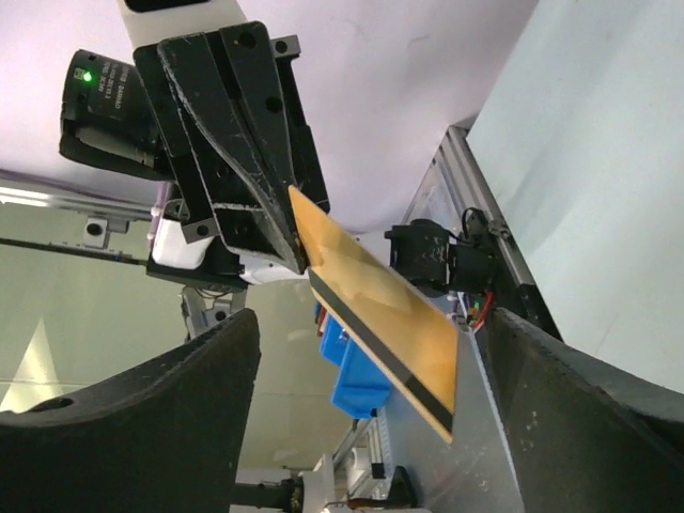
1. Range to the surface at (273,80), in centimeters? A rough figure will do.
Around 21 centimeters.
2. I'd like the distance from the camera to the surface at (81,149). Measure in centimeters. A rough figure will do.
Around 29 centimeters.
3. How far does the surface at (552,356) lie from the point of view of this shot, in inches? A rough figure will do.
Around 4 inches.
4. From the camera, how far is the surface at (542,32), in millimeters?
Around 583 millimeters.
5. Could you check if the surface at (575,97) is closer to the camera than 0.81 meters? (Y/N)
Y.
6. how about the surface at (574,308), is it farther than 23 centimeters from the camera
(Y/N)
Y.
